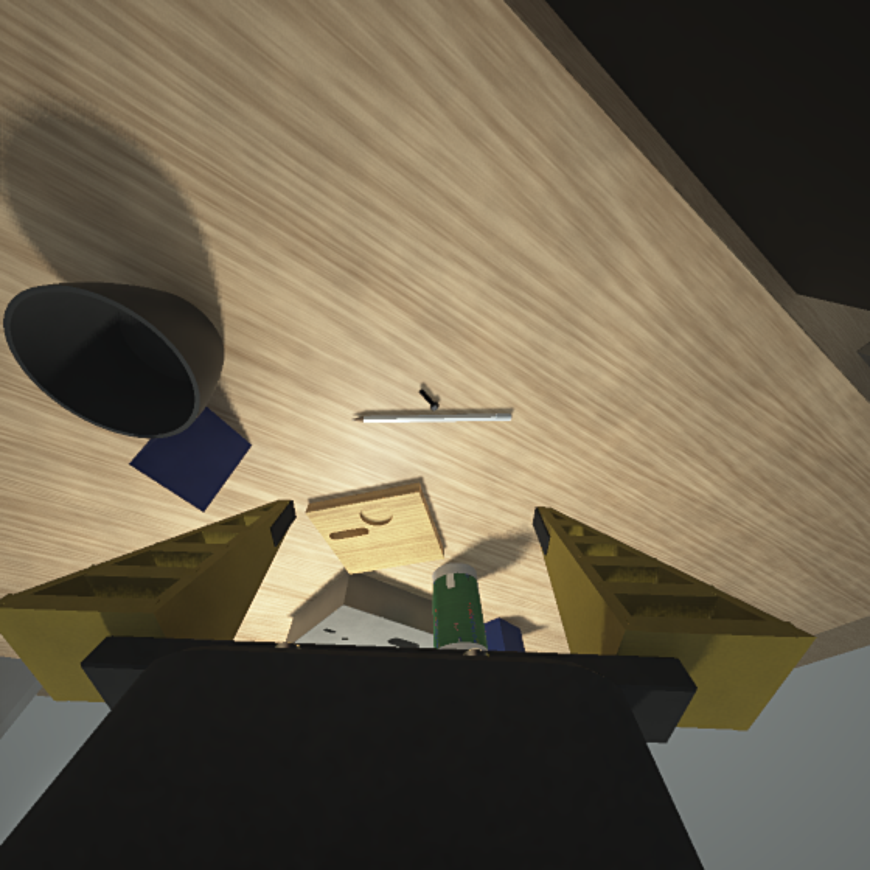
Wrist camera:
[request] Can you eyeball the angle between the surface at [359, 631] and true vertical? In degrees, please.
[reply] 90°
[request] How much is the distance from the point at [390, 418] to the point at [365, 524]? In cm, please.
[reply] 14.7cm
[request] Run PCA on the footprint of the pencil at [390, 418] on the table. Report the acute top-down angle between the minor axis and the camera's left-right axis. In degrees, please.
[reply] 88°
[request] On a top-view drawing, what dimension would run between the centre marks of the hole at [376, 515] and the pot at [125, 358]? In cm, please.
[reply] 24.3cm
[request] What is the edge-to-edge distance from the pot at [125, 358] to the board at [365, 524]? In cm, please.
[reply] 15.6cm
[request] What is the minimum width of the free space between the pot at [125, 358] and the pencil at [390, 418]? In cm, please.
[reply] 10.6cm
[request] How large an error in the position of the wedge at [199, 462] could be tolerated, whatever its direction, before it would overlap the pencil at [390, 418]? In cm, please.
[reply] 10.8cm
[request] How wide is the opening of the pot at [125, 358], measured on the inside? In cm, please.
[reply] 9.6cm
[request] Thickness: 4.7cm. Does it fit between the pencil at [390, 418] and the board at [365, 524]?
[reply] yes
